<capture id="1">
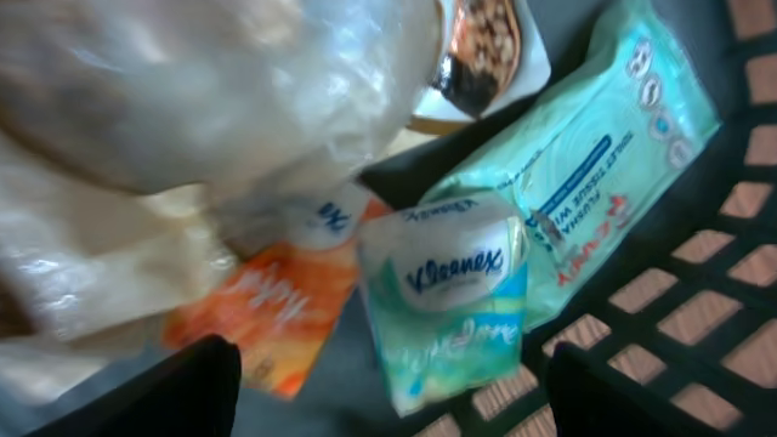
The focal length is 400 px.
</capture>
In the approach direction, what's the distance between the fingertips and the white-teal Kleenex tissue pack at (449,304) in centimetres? Around 2.8 centimetres.
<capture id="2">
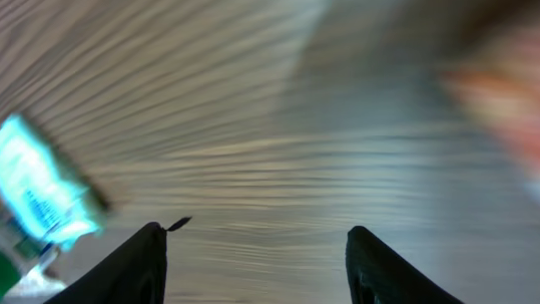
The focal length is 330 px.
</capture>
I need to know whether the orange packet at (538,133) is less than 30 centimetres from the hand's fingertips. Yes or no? Yes.
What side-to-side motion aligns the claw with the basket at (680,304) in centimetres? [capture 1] 11.2 centimetres to the right.
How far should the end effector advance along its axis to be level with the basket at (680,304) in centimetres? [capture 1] Around 5.0 centimetres.
